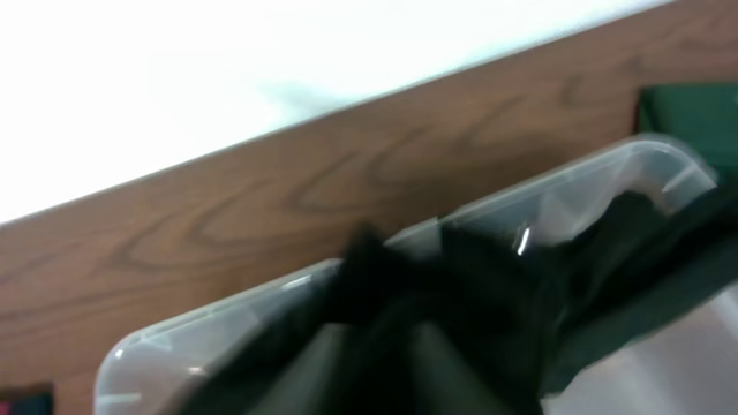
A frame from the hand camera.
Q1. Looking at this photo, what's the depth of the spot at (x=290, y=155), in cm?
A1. Approx. 44.4 cm.

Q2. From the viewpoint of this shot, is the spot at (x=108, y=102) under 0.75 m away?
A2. Yes.

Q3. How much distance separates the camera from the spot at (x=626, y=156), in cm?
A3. Approx. 24.0 cm.

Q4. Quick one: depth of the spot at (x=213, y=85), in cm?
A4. Approx. 38.5 cm.

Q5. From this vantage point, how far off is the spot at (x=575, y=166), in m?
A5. Approx. 0.240 m.

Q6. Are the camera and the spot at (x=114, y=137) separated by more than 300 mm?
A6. Yes.

